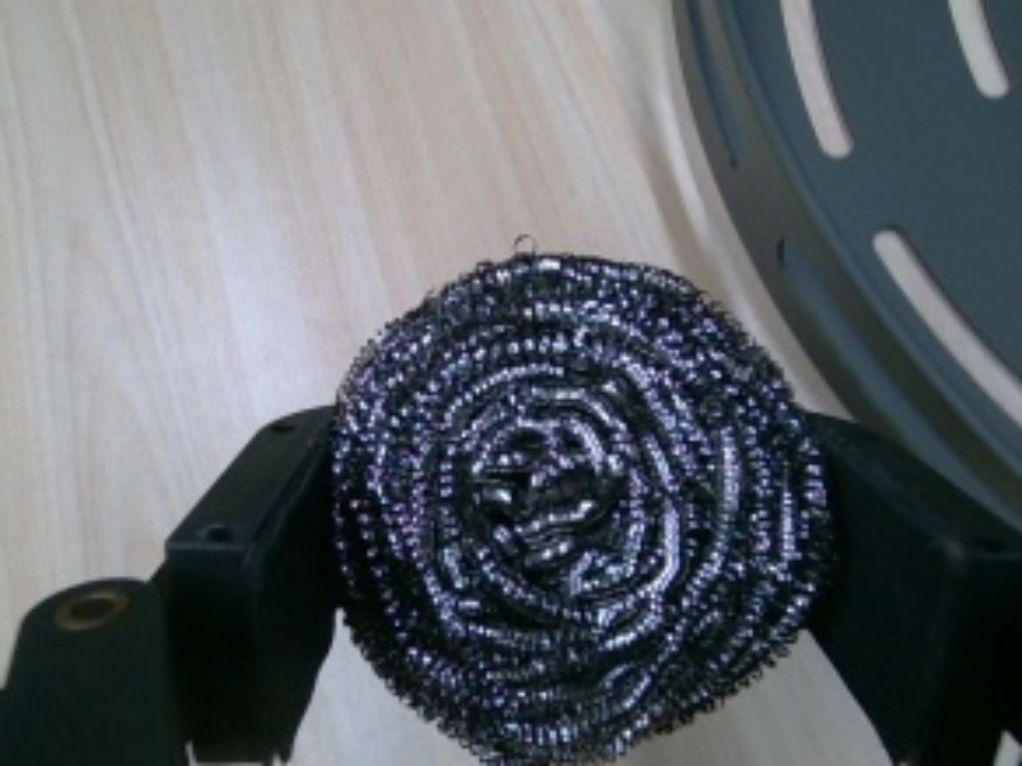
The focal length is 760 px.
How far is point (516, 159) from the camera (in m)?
0.195
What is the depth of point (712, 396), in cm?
7.2
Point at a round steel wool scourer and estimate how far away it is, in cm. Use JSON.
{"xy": [586, 512], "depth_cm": 7.0}
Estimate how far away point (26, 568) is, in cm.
19.0
